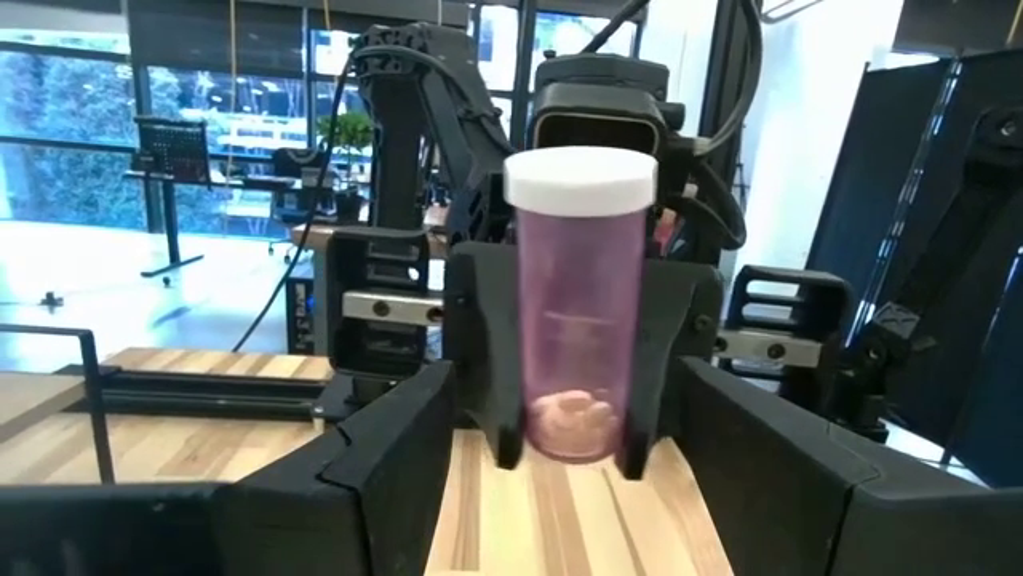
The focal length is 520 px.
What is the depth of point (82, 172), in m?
3.90
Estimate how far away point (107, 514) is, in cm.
3.6
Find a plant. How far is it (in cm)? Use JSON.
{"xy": [354, 130], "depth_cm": 208.9}
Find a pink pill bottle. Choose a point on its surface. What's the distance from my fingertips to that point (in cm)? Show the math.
Where the fingertips would meet: pixel (565, 383), depth ≈ 11.0 cm
Pink pill bottle: pixel (581, 189), depth ≈ 8.7 cm
Ahead = object depth − fingertip depth = 8.7 − 11.0 = -2.3 cm
Right of the fingertips ≈ 0.1 cm
Down from the fingertips ≈ -3.6 cm
Distance = √(ahead² + right² + down²) = √((-2.3)² + 0.1² + (-3.6)²) = 4.3 cm
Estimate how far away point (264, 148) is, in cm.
389.8
